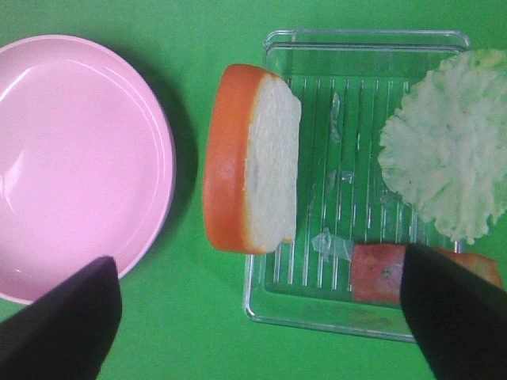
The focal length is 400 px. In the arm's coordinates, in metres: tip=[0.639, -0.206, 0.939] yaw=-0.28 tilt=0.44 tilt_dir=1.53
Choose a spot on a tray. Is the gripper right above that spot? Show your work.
Tray: pixel (349, 77)
Going straight down, the gripper lands at: (268, 246)
Gap right in the image ≈ 0.057 m
Gap up in the image ≈ 0.118 m
Image right, in the arm's axes = (cos(yaw), sin(yaw)) = (cos(-0.28), sin(-0.28)) = (0.961, -0.276)
Image up, in the arm's axes = (-sin(yaw), cos(yaw)) = (0.276, 0.961)
Move = gap right × image right + gap up × image up = 0.057 × (0.961, -0.276) + 0.118 × (0.276, 0.961) = (0.087, 0.098) m
Goal = tip + move = (0.639, -0.206) + (0.087, 0.098) = (0.726, -0.108) m
Distance to move = √(0.087² + 0.098²) = 0.131 m
Lined up (within 0.02 m)? 0.131 ≥ 0.02, so no
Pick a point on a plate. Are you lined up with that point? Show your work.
Plate: pixel (87, 148)
Going straight down, the gripper lands at: (268, 246)
Gap right in the image ≈ -0.152 m
Gap up in the image ≈ 0.066 m
Image right, in the arm's axes = (cos(yaw), sin(yaw)) = (cos(-0.28), sin(-0.28)) = (0.961, -0.276)
Image up, in the arm's axes = (-sin(yaw), cos(yaw)) = (0.276, 0.961)
Move = gap right × image right + gap up × image up = -0.152 × (0.961, -0.276) + 0.066 × (0.276, 0.961) = (-0.128, 0.105) m
Goal = tip + move = (0.639, -0.206) + (-0.128, 0.105) = (0.511, -0.101) m
Distance to move = √((-0.128)² + 0.105²) = 0.166 m
Lined up (within 0.02 m)? 0.166 ≥ 0.02, so no
